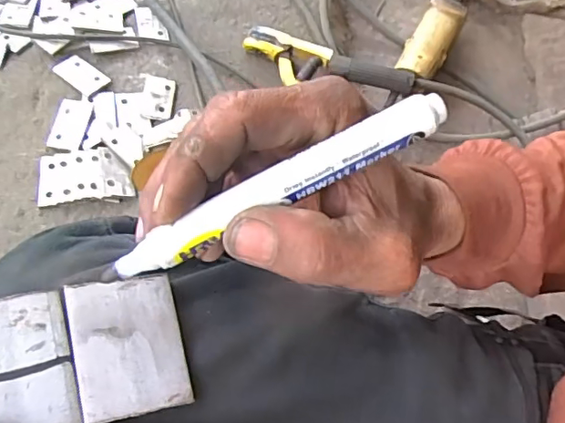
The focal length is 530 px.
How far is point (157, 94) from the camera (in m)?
0.71
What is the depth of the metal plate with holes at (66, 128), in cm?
66.0
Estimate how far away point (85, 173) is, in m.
0.63
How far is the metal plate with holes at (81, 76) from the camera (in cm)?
70.3
